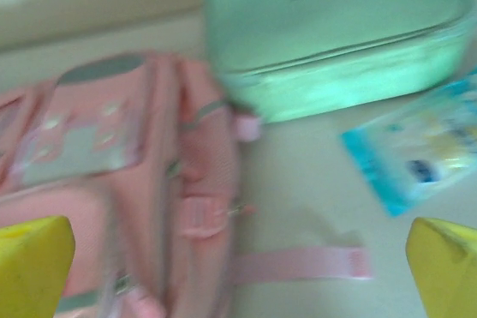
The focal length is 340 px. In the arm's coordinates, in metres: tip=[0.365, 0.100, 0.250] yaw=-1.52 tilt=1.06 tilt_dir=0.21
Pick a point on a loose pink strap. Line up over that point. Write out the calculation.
Loose pink strap: pixel (297, 263)
Where the gripper would land: (311, 298)
Error right in the image ≈ -0.010 m
Error up in the image ≈ 0.029 m
Image right, in the arm's axes = (cos(yaw), sin(yaw)) = (cos(-1.52), sin(-1.52)) = (0.051, -0.999)
Image up, in the arm's axes = (-sin(yaw), cos(yaw)) = (0.999, 0.051)
Move = error right × image right + error up × image up = -0.010 × (0.051, -0.999) + 0.029 × (0.999, 0.051) = (0.028, 0.011) m
Target = tip + move = (0.365, 0.100) + (0.028, 0.011) = (0.393, 0.111) m
Length of the move = √(0.028² + 0.011²) = 0.030 m
Lined up before the move (within 0.02 m)? 0.030 ≥ 0.02, so no
